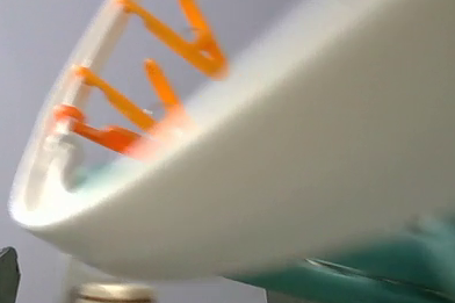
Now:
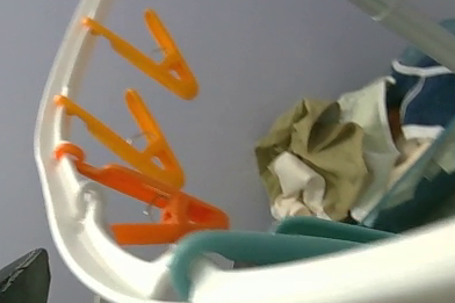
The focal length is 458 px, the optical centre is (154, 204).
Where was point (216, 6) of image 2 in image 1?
[235, 26]
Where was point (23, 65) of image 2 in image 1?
[48, 75]
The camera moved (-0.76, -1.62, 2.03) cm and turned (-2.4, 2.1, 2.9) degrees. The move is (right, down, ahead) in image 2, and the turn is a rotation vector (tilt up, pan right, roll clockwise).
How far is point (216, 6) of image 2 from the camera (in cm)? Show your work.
Match in image 1: (235, 26)
Lens distortion: small
With the camera's turn undone = (235, 26) rotated by (2.4, -2.1, -2.9) degrees = (209, 1)
Parallax in x = 209 - 216 = -7 px, too small to triangulate
Depth: about 72.1 cm
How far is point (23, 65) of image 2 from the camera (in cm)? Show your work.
Match in image 1: (48, 75)
Lens distortion: small
With the camera's turn undone = (48, 75) rotated by (2.4, -2.1, -2.9) degrees = (22, 59)
Parallax in y = 59 - 65 = -6 px, too small to triangulate
Depth: about 71.2 cm
